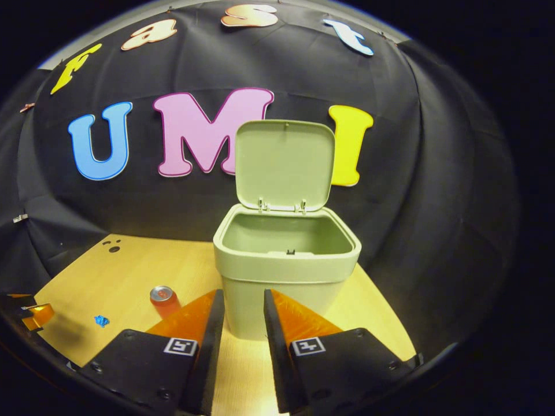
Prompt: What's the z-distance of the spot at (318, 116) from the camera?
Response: 462 mm

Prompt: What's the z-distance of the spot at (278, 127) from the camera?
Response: 311 mm

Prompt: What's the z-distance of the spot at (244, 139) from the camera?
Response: 315 mm

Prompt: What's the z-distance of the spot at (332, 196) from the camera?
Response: 596 mm

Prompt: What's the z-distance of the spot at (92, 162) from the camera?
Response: 368 mm

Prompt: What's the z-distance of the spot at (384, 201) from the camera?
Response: 630 mm

